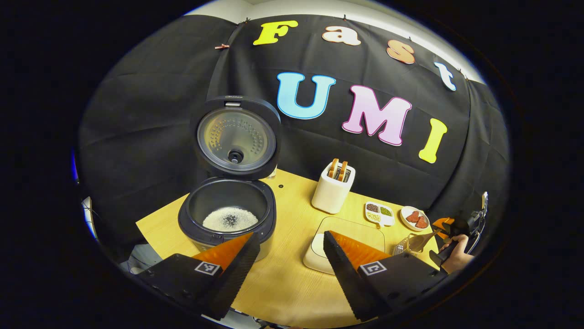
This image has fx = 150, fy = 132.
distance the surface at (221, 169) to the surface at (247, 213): 166 millimeters
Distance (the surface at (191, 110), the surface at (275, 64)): 621 millimeters
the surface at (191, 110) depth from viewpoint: 708 millimeters
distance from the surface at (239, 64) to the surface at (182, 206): 960 millimeters
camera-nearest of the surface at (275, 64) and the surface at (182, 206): The surface at (182, 206)
